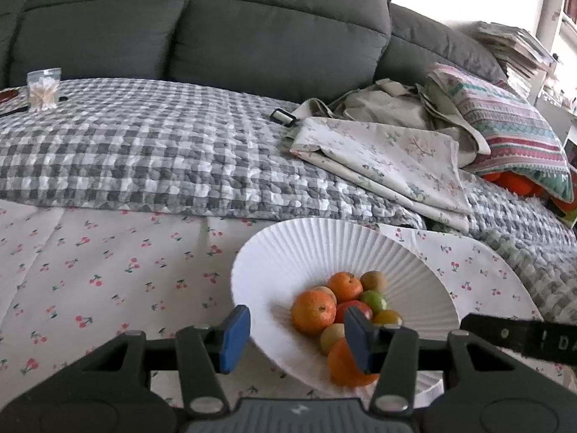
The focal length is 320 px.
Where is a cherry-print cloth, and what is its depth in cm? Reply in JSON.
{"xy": [55, 281], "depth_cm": 23.4}
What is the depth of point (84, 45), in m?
0.599
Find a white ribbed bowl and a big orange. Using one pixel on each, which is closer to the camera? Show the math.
White ribbed bowl: at (292, 256), depth: about 31.0 cm
Big orange: at (313, 309), depth: about 24.0 cm
Compare the depths: 24.0 < 31.0
Closer: big orange
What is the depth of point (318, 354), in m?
0.234
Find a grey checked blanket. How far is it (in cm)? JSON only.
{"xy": [135, 144], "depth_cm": 35.5}
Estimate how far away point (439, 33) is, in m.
0.807
